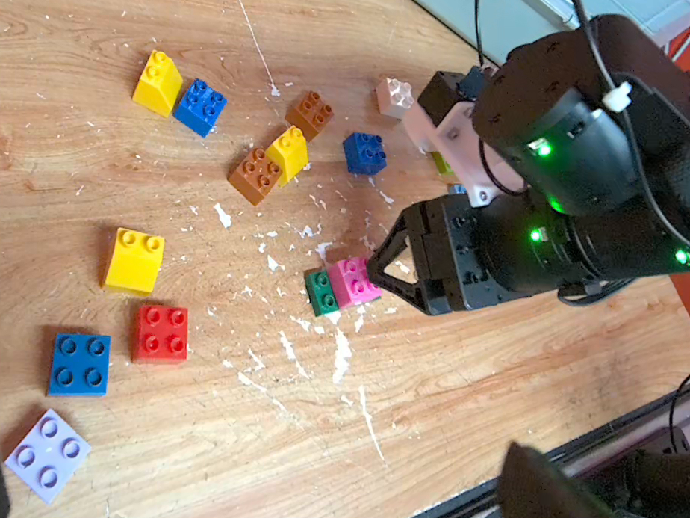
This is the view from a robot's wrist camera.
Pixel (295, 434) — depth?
About 0.371 m from the camera.

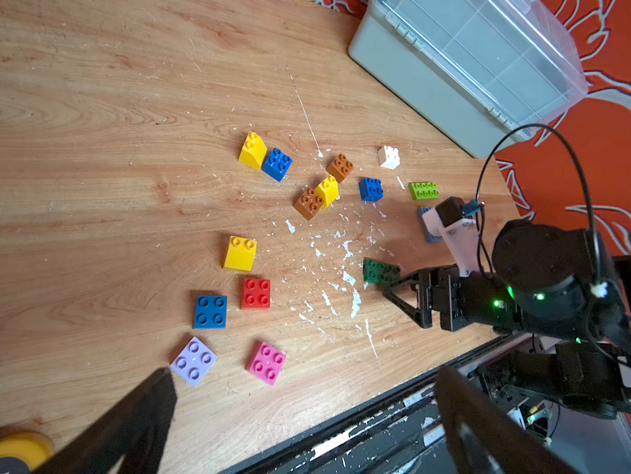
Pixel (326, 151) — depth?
About 0.447 m from the camera.

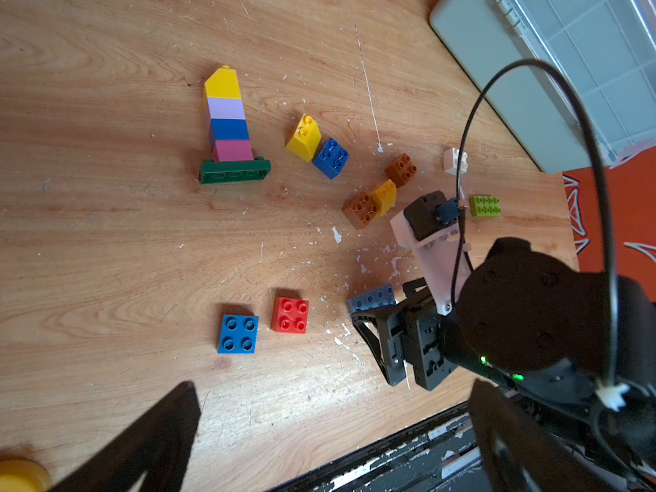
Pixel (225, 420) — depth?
About 0.257 m from the camera.

